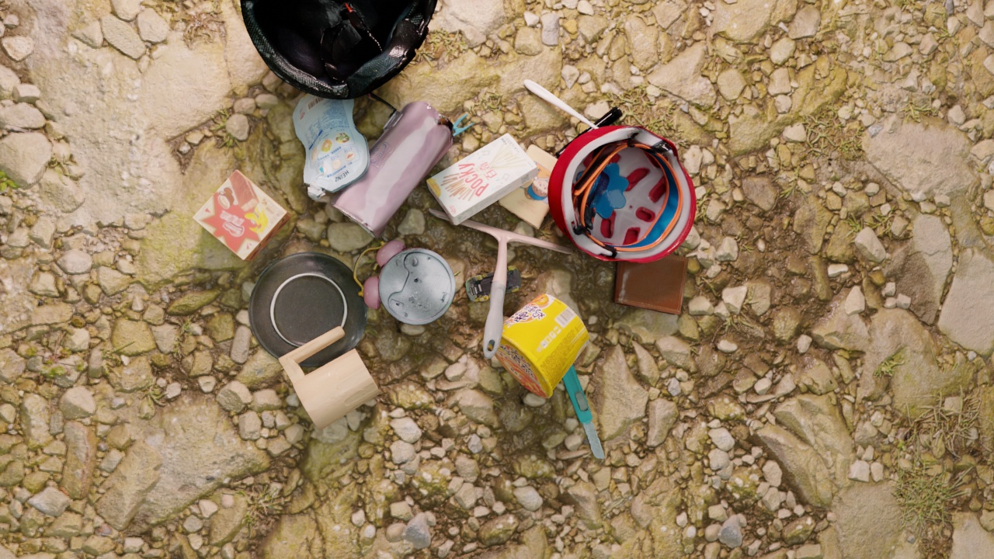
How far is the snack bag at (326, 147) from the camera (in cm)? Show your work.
Edge pixels: (306, 95), (324, 196)
True size: about 14.8 cm
Apparent size = sqrt((324 - 306)^2 + (196 - 95)^2) = 103 px
Focal length: about 710 px
Distance from the camera = focal length * true size / apparent size = 710 * 14.8 / 103 = 102.0 cm
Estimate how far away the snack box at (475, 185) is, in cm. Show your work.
Edge pixels: (439, 204), (526, 153)
True size: about 15.9 cm
Apparent size = sqrt((526 - 439)^2 + (204 - 153)^2) = 101 px
Distance from the camera = focal length * true size / apparent size = 710 * 15.9 / 101 = 111.8 cm
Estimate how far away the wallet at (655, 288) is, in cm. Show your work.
Edge pixels: (614, 284), (684, 284)
True size: about 11.7 cm
Apparent size = 684 - 614 = 70 px
Distance from the camera = focal length * true size / apparent size = 710 * 11.7 / 70 = 118.7 cm
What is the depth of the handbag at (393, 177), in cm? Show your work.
Edge pixels: (436, 110), (351, 220)
True size: about 20.4 cm
Apparent size = sqrt((436 - 351)^2 + (220 - 110)^2) = 139 px
Distance from the camera = focal length * true size / apparent size = 710 * 20.4 / 139 = 104.2 cm
